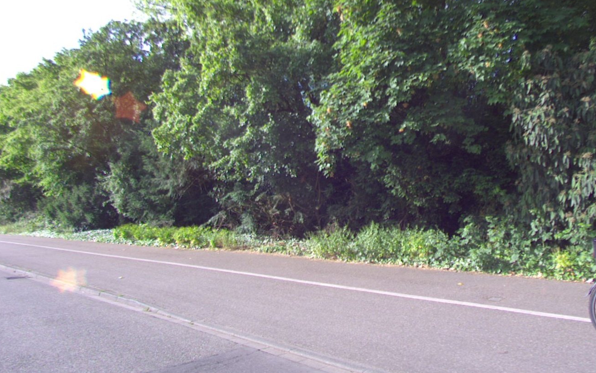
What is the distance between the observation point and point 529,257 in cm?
832

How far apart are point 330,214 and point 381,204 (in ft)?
9.33

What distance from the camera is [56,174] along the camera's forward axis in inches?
1051

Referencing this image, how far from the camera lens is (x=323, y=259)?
420 inches

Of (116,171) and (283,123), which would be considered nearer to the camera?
(283,123)

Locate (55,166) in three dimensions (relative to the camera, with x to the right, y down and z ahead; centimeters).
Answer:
(-1317, -103, 2621)

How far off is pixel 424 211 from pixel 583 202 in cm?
382

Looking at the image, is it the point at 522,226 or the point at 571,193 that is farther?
the point at 522,226

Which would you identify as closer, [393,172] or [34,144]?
[393,172]

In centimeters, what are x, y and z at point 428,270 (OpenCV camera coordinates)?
(249, 154, 849)

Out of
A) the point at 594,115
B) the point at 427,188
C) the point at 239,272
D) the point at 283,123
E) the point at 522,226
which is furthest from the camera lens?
the point at 283,123

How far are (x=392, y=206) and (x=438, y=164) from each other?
4.76 ft

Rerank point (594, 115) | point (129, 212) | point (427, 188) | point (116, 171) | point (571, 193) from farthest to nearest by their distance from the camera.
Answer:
point (116, 171) → point (129, 212) → point (427, 188) → point (571, 193) → point (594, 115)

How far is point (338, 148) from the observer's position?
9.06 m

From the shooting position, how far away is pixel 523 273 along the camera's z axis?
729 cm

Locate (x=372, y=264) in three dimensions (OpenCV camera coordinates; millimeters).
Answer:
(1592, 1615, 9668)

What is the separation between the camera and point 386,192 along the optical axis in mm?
12014

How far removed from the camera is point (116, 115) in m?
24.4

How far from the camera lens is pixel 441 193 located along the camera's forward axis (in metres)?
9.51

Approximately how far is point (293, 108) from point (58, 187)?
22.6 metres

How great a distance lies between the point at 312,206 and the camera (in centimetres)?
1394

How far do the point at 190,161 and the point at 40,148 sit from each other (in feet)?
49.1

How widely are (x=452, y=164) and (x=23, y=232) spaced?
31.0m
